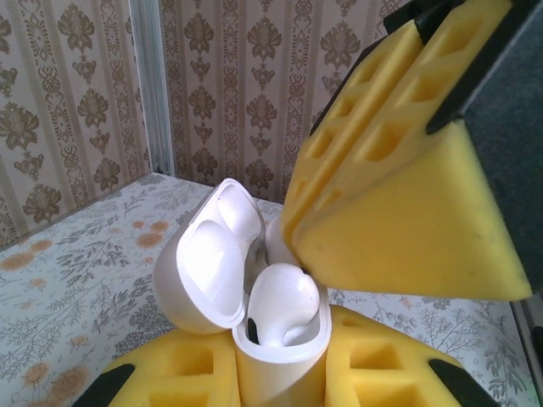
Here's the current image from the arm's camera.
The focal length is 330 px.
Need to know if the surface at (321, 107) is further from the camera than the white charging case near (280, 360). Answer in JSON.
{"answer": true}
